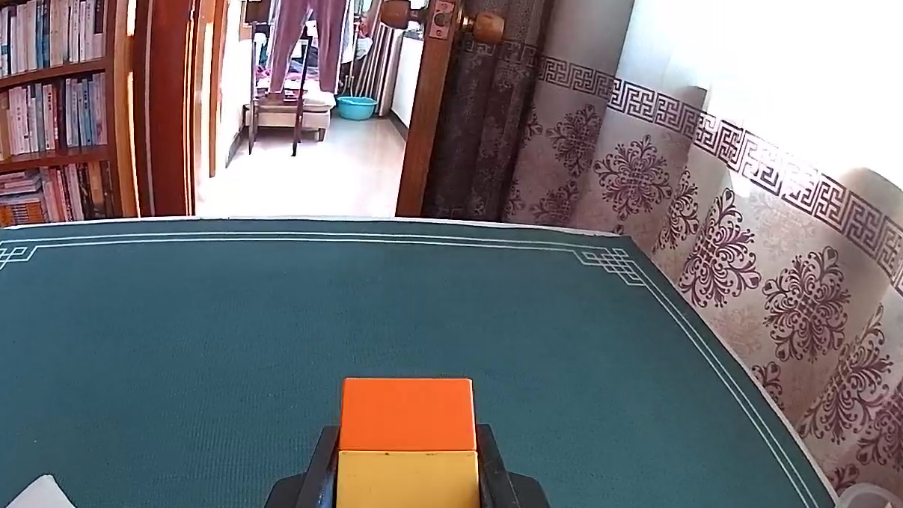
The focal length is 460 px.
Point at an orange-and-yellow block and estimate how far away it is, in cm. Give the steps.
Position in the image: (405, 446)
Endpoints: (337, 471), (477, 471)
Size in pixels = 477 − 337 = 140 px
True size ≈ 3.1 cm
Depth = focal length × true size / size in pixels = 460 × 3.1 / 140 = 10.2 cm
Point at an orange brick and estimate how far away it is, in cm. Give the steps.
Position in the image: (384, 412)
Endpoints: (341, 414), (474, 415)
Size in pixels = √((474 − 341)² + (415 − 414)²) = 133 px
True size ≈ 3.1 cm
Depth = focal length × true size / size in pixels = 460 × 3.1 / 133 = 10.7 cm
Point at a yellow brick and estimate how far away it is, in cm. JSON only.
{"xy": [389, 493], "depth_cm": 9.6}
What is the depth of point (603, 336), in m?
0.372
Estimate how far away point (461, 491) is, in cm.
9.7
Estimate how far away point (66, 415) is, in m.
0.217
